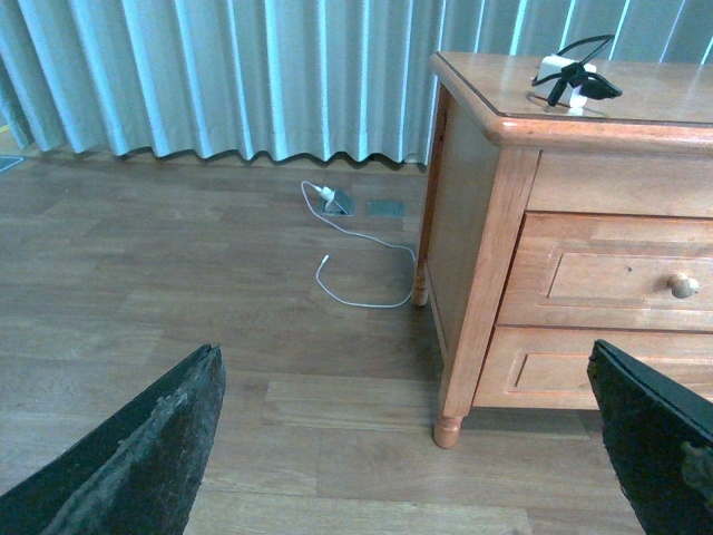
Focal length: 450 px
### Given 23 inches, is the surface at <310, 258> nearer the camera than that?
No

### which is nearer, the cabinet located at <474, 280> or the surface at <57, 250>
The cabinet located at <474, 280>

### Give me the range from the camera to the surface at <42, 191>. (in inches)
57.8 inches

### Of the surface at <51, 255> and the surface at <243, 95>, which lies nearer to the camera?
The surface at <51, 255>

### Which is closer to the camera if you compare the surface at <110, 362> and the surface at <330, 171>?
The surface at <110, 362>

